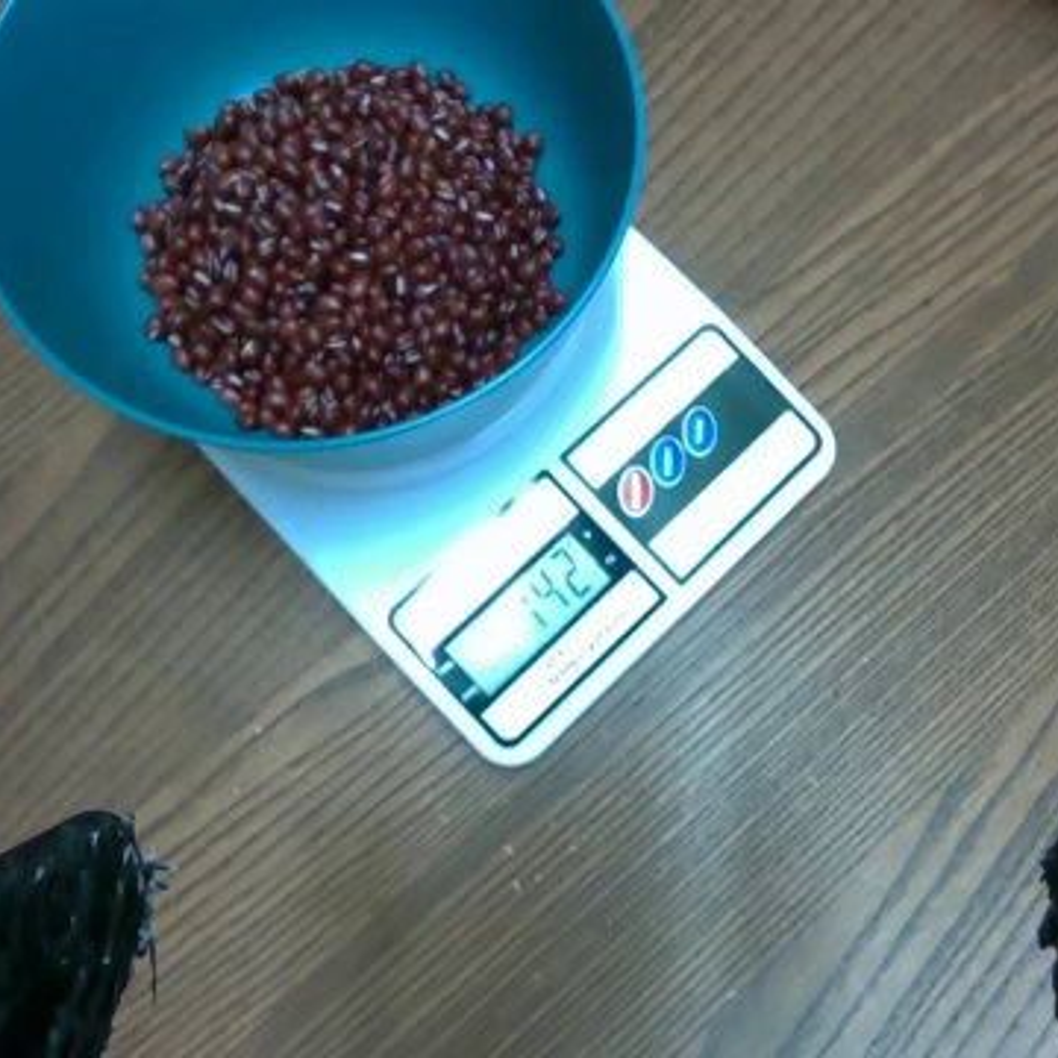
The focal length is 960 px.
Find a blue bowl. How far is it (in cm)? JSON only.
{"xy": [301, 204], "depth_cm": 28.0}
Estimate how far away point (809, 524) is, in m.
0.321
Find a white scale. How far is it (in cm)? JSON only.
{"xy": [603, 574], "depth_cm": 29.8}
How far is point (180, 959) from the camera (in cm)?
28.7
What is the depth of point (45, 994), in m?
0.081
